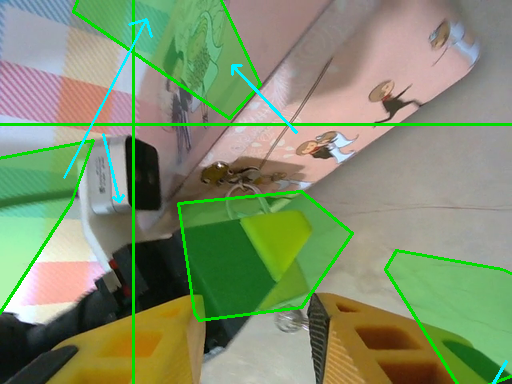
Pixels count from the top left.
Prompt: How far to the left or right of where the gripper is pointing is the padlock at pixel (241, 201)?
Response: left by 0.9 cm

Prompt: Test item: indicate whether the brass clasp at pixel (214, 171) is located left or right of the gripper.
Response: left

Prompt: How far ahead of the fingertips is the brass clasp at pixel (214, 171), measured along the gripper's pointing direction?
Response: roughly 9.8 cm

